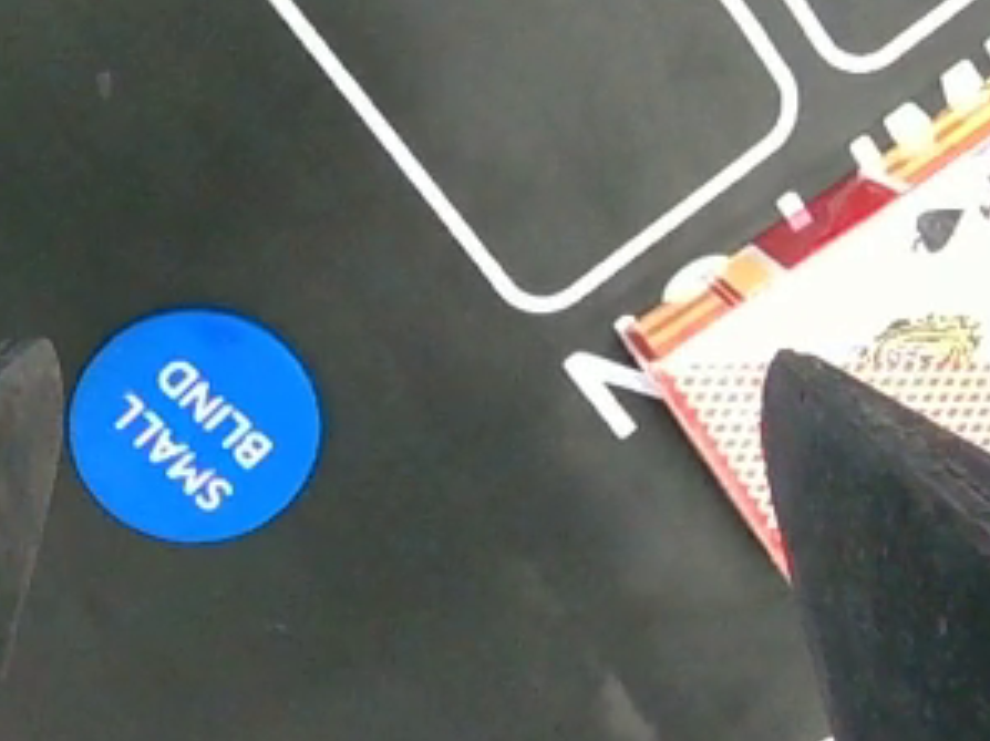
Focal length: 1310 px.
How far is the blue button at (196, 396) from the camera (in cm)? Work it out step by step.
Physical span ≈ 4.9 cm
Edges: (196, 310), (196, 543)
Apparent span = 543 - 310 = 233 px
Depth = focal length * physical span / apparent span = 1310 * 4.9 / 233 = 27.5 cm
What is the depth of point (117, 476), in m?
0.259
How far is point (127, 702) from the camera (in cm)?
27.5
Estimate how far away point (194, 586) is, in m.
0.271
